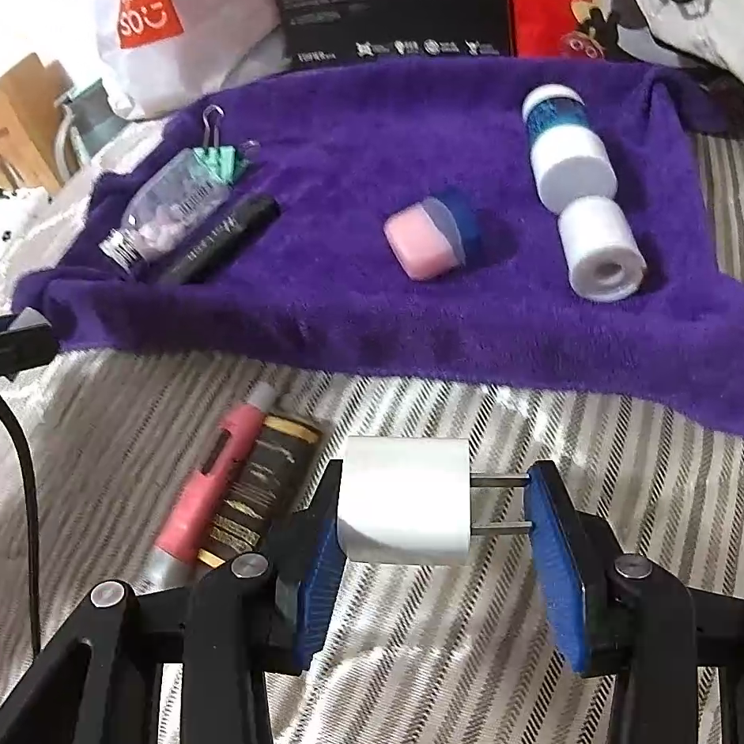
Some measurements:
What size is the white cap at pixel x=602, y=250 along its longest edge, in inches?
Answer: 1.7
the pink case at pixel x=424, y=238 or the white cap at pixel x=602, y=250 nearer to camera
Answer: white cap
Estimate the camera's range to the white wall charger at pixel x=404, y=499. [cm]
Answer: 9.9
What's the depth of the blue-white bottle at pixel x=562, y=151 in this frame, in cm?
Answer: 19.2
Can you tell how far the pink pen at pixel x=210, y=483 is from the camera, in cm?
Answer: 15.3
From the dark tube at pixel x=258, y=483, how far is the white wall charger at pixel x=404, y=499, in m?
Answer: 0.081
